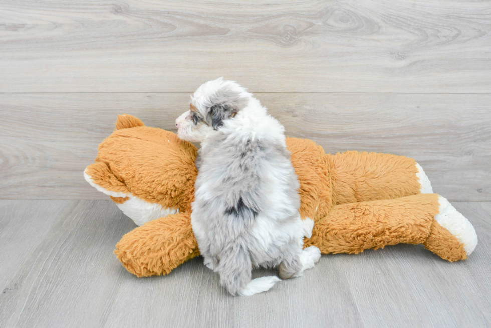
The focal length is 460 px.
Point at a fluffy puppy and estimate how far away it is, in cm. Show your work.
Pixel: (243, 190)
Endpoints: (218, 79), (267, 289)
Size in pixels = √((267 - 218)² + (289 - 79)²) = 216 px
Physical size ≈ 28.5 cm
Distance = focal length × physical size / size in pixels = 460 × 28.5 / 216 = 60.7 cm
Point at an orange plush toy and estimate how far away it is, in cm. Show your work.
Pixel: (324, 190)
Endpoints: (87, 181), (472, 226)
Size in pixels = √((472 - 87)² + (226 - 181)²) = 388 px
Physical size ≈ 55.7 cm
Distance = focal length × physical size / size in pixels = 460 × 55.7 / 388 = 66.0 cm
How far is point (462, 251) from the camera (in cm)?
65.3
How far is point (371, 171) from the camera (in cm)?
71.3
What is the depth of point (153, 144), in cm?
67.2
